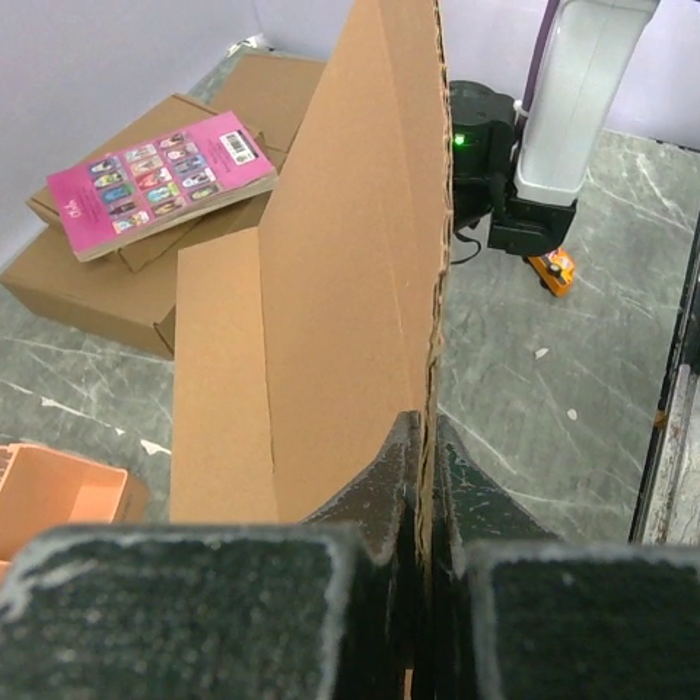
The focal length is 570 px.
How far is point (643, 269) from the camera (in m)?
0.62
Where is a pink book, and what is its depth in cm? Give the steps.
Location: (121, 197)
Endpoints: (61, 220), (257, 146)
Size in the image = sqrt((257 - 61)**2 + (220 - 146)**2) = 210 px
Actual size ~ 19.7 cm
Depth = focal length * actual size / size in the image = 570 * 19.7 / 210 = 53.5 cm
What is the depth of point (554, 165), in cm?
44.5
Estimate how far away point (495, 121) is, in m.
0.43
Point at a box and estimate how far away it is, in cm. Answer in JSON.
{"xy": [31, 489], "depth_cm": 43.2}
